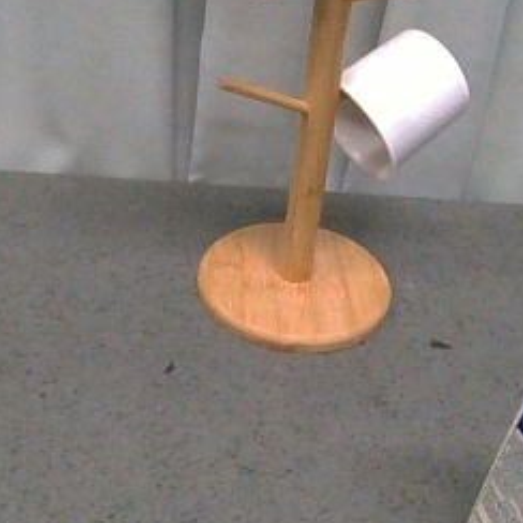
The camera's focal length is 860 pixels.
[request] would the cup at (404,91) be more than 2 inches across
[1] Yes [2] No
[reply] 1
[request] How far into the scene is the wooden mug tree at (290,284), counting from the camera?
[1] 23 inches [2] 45 inches [3] 11 inches
[reply] 1
[request] Can you estimate how far the cup at (404,91) is from the wooden mug tree at (290,284)?
[1] 6 inches [2] 28 inches [3] 13 inches
[reply] 1
